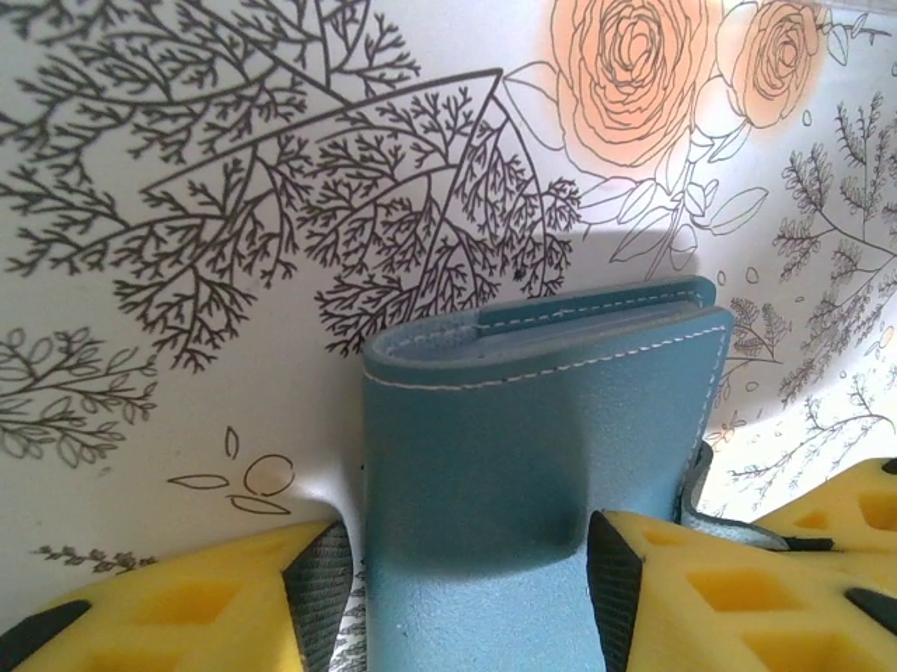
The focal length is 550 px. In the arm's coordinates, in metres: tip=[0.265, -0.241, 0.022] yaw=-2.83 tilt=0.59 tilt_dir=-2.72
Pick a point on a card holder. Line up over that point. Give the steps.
Card holder: at (534, 408)
Where the gripper would land: (463, 536)
Gap right in the picture ≈ 0.007 m
Gap up in the picture ≈ 0.027 m
Picture right, in the arm's axes = (cos(yaw), sin(yaw)) = (cos(-2.83), sin(-2.83)) = (-0.952, -0.307)
Picture up, in the arm's axes = (-sin(yaw), cos(yaw)) = (0.307, -0.952)
Move = gap right × picture right + gap up × picture up = 0.007 × (-0.952, -0.307) + 0.027 × (0.307, -0.952) = (0.002, -0.028) m
Goal = tip + move = (0.265, -0.241) + (0.002, -0.028) = (0.267, -0.269) m
Distance to move = √(0.002² + (-0.028)²) = 0.028 m
Already lined up (within 0.02 m)? 0.028 ≥ 0.02, so no
